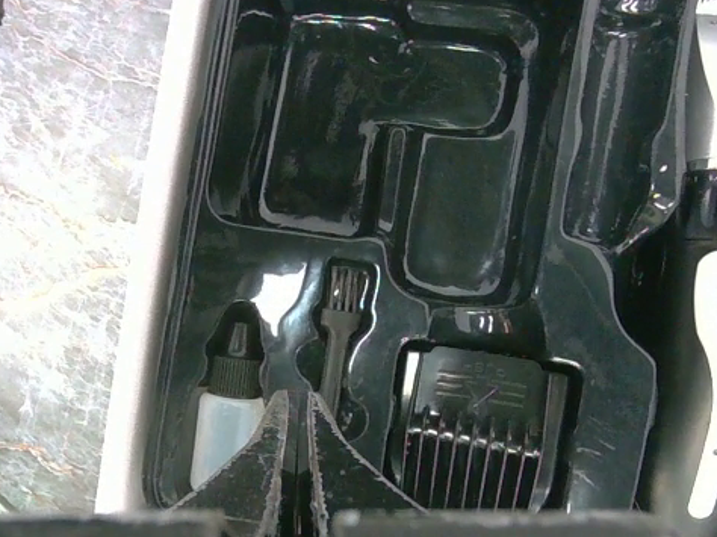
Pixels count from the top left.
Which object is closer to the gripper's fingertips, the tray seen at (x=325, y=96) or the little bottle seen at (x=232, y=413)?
the little bottle

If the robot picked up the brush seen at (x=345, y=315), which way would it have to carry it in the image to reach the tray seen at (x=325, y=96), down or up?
up

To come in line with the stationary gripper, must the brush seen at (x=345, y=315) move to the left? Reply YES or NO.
YES

